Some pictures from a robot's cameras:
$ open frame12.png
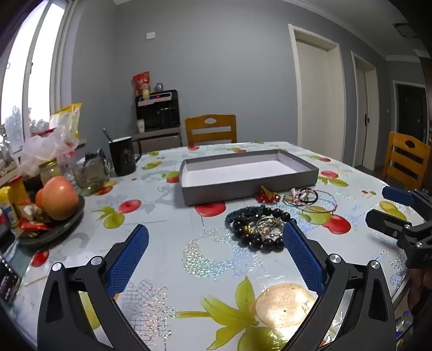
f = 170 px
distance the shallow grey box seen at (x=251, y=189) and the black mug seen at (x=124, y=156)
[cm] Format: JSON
{"result_cm": 40.0}
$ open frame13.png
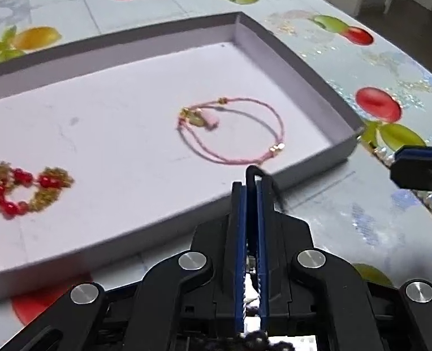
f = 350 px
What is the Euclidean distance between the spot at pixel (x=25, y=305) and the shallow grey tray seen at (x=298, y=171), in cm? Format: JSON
{"result_cm": 19.5}
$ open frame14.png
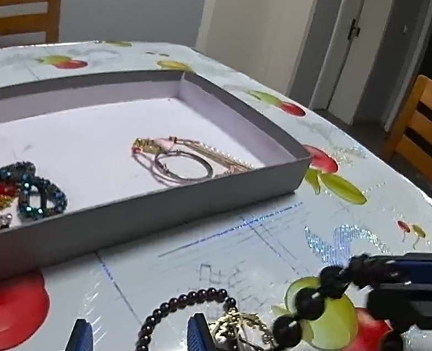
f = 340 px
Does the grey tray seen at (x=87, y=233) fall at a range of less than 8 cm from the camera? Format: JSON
{"result": false}
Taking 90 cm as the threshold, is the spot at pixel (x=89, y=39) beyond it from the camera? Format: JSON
{"result": true}
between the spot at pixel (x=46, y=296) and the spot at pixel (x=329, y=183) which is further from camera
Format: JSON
{"result": "spot at pixel (x=329, y=183)"}
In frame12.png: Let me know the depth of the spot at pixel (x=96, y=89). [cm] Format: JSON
{"result_cm": 99.0}
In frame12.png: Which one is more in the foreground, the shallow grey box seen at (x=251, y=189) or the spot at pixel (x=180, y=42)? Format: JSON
{"result": "shallow grey box seen at (x=251, y=189)"}
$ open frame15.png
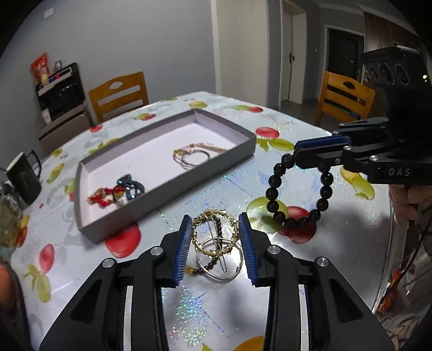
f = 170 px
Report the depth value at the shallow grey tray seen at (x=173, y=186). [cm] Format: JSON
{"result_cm": 20.2}
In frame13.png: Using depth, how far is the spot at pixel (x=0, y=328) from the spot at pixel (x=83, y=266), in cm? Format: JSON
{"result_cm": 7.0}
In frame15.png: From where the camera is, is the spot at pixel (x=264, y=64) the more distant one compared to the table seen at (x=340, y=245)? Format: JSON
{"result": true}
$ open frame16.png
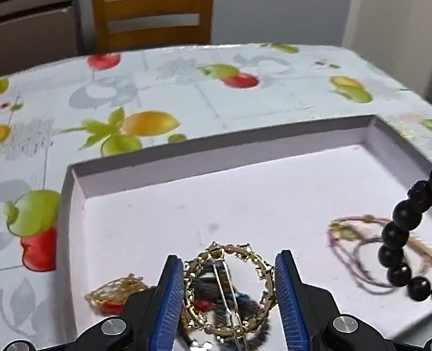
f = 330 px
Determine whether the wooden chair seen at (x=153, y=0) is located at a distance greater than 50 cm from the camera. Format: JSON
{"result": true}
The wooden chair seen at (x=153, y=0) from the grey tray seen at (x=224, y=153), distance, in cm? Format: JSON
{"result_cm": 91.0}
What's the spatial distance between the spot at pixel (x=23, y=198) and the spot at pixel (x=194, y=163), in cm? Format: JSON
{"result_cm": 15.5}
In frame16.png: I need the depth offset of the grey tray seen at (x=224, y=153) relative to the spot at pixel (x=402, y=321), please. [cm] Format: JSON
{"result_cm": 9.7}
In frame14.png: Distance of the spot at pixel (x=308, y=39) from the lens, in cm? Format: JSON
{"result_cm": 227.8}
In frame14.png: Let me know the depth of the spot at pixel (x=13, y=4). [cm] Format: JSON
{"result_cm": 88.5}
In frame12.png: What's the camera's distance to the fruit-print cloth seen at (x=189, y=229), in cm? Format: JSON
{"result_cm": 23.3}
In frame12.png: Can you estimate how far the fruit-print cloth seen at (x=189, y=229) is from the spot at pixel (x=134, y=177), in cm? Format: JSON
{"result_cm": 31.4}
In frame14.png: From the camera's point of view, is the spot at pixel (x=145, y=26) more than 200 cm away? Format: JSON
{"result": false}
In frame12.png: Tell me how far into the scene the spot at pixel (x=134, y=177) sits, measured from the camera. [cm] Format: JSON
{"result_cm": 45.6}
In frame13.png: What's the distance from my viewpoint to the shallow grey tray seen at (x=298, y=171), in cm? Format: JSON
{"result_cm": 22.9}
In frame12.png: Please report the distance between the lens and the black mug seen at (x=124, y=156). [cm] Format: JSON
{"result_cm": 46.6}
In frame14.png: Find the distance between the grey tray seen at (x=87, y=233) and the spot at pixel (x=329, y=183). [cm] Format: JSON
{"result_cm": 24.6}
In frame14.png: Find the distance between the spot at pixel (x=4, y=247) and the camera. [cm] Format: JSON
{"result_cm": 13.0}
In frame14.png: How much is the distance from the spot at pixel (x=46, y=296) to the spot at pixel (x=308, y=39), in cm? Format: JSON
{"result_cm": 251.0}
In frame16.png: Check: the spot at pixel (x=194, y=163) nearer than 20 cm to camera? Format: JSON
{"result": false}
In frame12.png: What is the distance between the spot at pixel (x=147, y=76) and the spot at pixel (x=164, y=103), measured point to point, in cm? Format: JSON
{"result_cm": 35.5}
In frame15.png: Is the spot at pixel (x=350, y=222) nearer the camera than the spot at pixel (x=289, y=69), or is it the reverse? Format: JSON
{"result": "spot at pixel (x=350, y=222)"}
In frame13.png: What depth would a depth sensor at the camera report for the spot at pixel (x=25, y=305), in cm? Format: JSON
{"result_cm": 17.6}
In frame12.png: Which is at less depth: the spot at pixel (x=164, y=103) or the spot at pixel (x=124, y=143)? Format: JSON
{"result": "spot at pixel (x=124, y=143)"}
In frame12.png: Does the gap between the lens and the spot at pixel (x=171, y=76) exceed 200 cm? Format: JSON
{"result": false}
